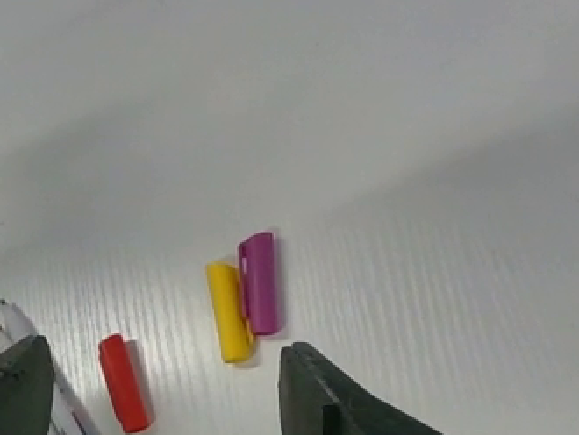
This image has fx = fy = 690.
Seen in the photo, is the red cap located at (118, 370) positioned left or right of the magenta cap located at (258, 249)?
left
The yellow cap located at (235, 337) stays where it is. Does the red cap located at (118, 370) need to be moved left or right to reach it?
right
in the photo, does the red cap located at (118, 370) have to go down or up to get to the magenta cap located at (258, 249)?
up
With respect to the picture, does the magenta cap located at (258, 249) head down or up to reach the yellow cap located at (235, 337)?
down
